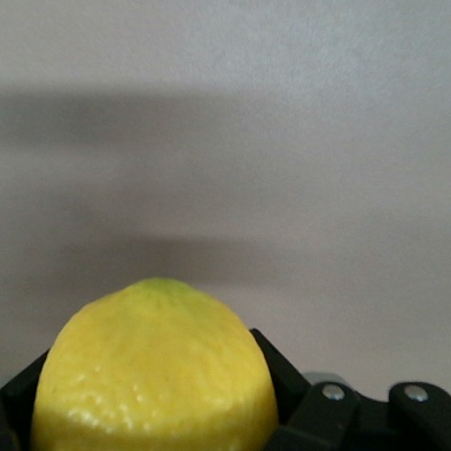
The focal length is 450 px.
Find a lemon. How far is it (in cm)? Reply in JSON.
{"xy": [155, 367], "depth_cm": 9.8}
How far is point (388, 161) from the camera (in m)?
0.242
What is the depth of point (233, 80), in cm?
23.5
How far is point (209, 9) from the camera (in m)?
0.228
